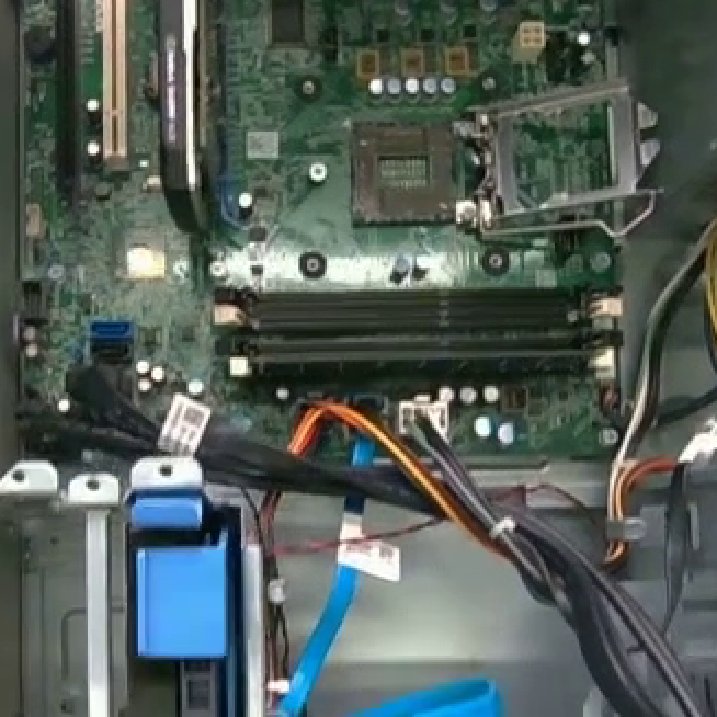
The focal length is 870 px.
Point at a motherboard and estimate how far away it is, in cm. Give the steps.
Location: (323, 174)
Edges: (23, 203), (622, 207)
Apparent size = √((622 − 23)² + (207 − 203)²) = 599 px
Physical size ≈ 23.9 cm
Distance = focal length × physical size ÷ apparent size = 870 × 23.9 ÷ 599 = 34.7 cm
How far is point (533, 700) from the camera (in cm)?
36.5
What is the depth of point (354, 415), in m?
0.314
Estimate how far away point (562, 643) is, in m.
0.366
